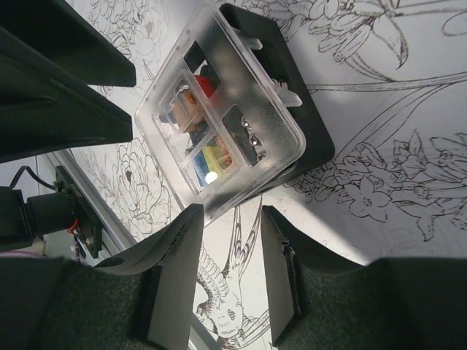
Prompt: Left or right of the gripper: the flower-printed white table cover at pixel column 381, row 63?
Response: That's right.

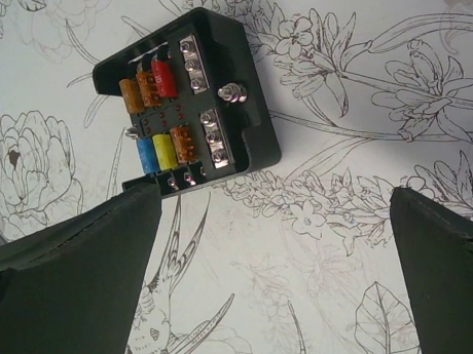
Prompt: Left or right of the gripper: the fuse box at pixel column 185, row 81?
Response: That's left.

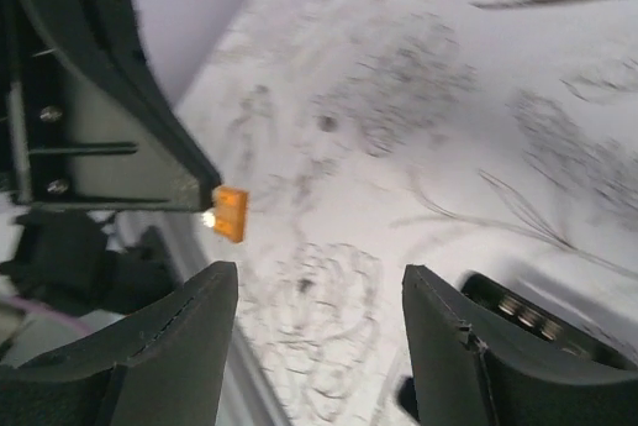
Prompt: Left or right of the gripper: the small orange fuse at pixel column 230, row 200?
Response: That's left.

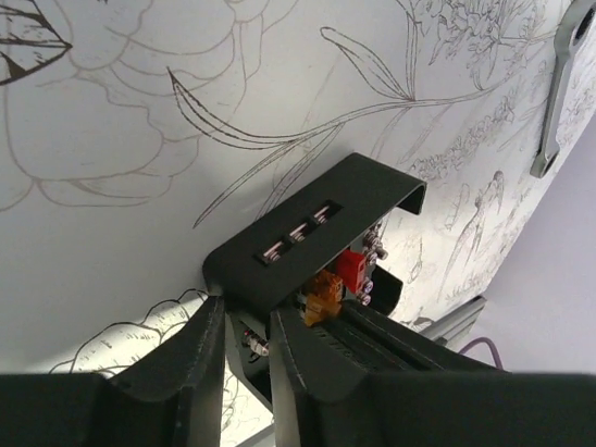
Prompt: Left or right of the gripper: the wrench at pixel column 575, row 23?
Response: That's right.

